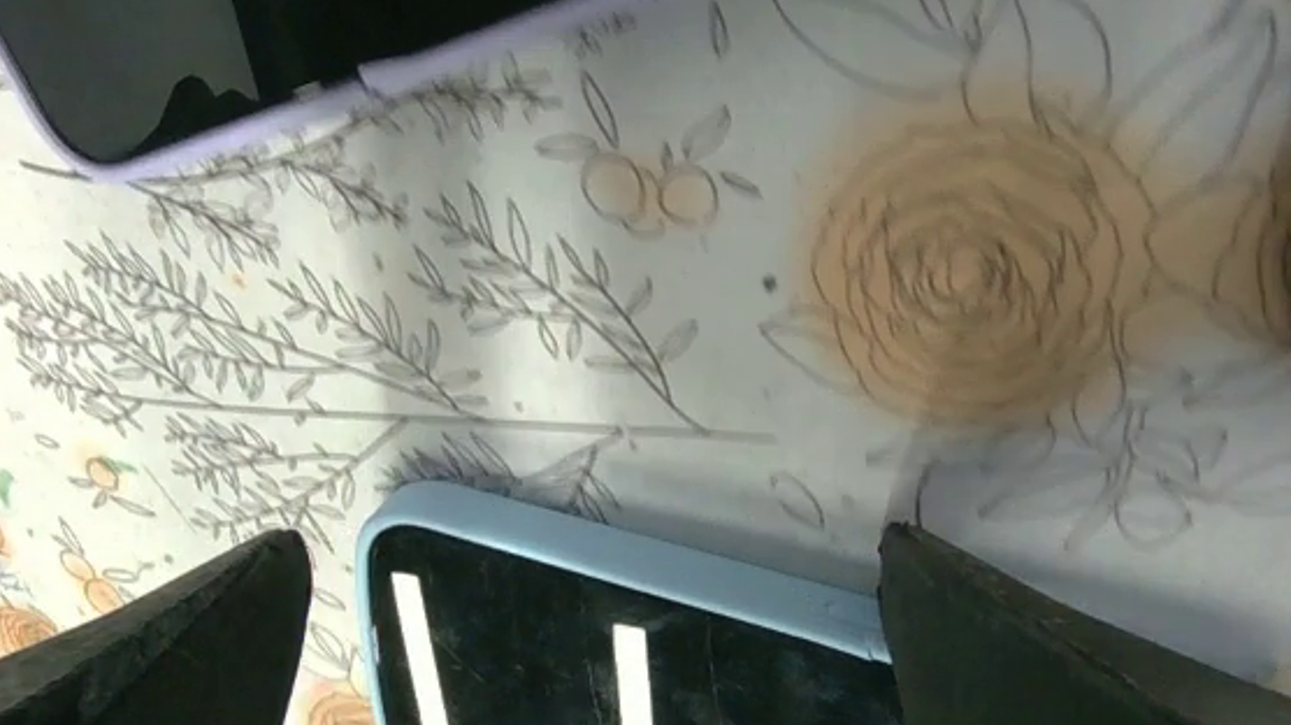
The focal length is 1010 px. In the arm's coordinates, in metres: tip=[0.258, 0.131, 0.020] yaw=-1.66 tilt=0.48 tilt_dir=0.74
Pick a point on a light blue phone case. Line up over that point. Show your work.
Light blue phone case: pixel (741, 591)
Spot straight below the gripper: (631, 481)
Error right in the image: about 0.020 m
Error up in the image: about -0.013 m
Image right, in the arm's axes = (cos(yaw), sin(yaw)) = (cos(-1.66), sin(-1.66)) = (-0.089, -0.996)
Image up, in the arm's axes = (-sin(yaw), cos(yaw)) = (0.996, -0.089)
Move = error right * image right + error up * image up = 0.020 * (-0.089, -0.996) + (-0.013) * (0.996, -0.089) = (-0.015, -0.019) m
New position = tip + move = (0.258, 0.131) + (-0.015, -0.019) = (0.243, 0.112) m
Length of the move = sqrt((-0.015)^2 + (-0.019)^2) = 0.024 m
Lined up already (within 0.02 m)? 0.024 >= 0.02, so no
